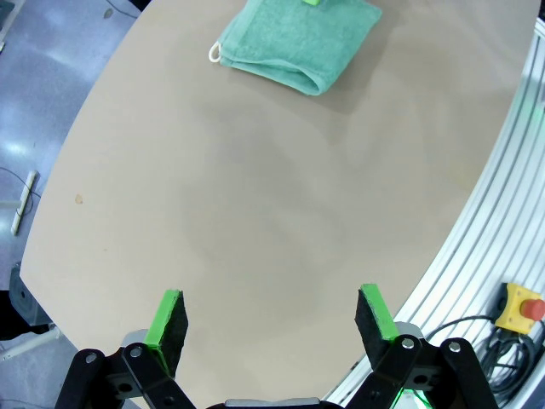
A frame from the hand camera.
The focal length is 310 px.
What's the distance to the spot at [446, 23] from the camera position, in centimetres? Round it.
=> roughly 35cm
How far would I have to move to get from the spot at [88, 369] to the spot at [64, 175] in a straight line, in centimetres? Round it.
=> roughly 51cm
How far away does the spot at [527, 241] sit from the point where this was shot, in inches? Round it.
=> roughly 17in
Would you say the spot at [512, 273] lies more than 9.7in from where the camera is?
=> yes
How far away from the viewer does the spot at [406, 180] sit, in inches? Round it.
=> roughly 14in
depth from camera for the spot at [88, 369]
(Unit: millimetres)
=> roughly 80mm
